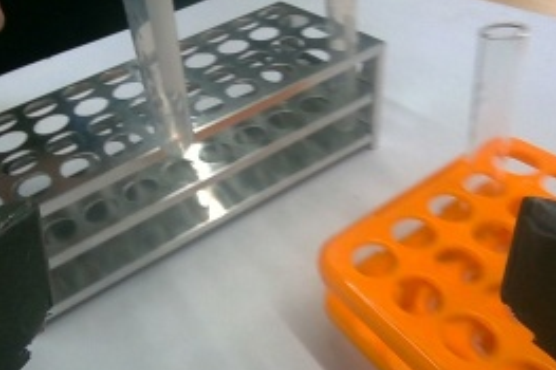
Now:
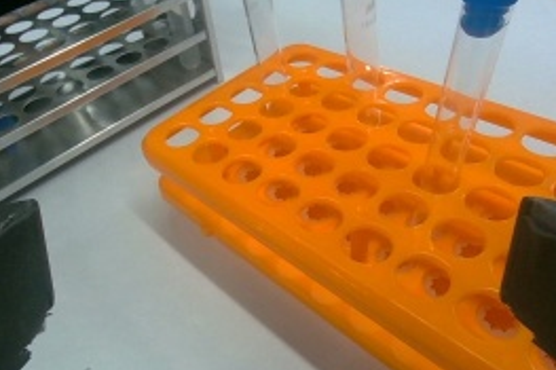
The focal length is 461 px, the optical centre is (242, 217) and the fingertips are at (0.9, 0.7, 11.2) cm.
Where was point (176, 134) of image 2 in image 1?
[359, 249]
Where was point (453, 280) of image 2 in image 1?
out of view
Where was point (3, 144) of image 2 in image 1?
[139, 218]
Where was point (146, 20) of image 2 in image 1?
[304, 88]
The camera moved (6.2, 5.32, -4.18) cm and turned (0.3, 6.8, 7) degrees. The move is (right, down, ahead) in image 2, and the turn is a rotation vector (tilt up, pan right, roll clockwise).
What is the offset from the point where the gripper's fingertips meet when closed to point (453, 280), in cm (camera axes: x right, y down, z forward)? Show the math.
In image 1: out of view, so can't triangulate
Depth ≈ 15.0 cm
Right of the camera = (x − centre x) × depth / focal length = (453 − 242) × 15.0 / 461 = 6.9 cm
Down from the camera = (y − centre y) × depth / focal length = (280 − 217) × 15.0 / 461 = 2.0 cm
From the fingertips = (right, down, depth) − fingertips = (6.9, 2.0, 15.0) − (0.9, 0.7, 11.2) = (6.0, 1.3, 3.8) cm
If I closed now, would that point be between the fingertips? no
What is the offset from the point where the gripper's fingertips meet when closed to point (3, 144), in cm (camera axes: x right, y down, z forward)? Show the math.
In image 1: (139, 218)
Lens distortion: small
With the camera's turn undone = (139, 218) rotated by (-0.3, -6.8, -7) degrees = (81, 237)
Disparity in y = 237 − 144 = 93 px
Pixels from centre = 237 − 217 = 20 px
Depth = (focal length × move down − pixels from centre × move ahead) / disparity = (461 × 5.32 − 20 × (-4.18)) / 93 = (2452.52 − (-83.6)) / 93 = 2536.12 / 93 = 27.3 cm
Right of the camera = (x − centre x) × depth / focal length = (3 − 242) × 27.3 / 461 = -14.2 cm
Down from the camera = (y − centre y) × depth / focal length = (144 − 217) × 27.3 / 461 = -4.3 cm
From the fingertips = (right, down, depth) − fingertips = (-14.2, -4.3, 27.3) − (0.9, 0.7, 11.2) = (-15.1, -5.0, 16.1) cm
If I closed now, would that point be between the fingertips? no
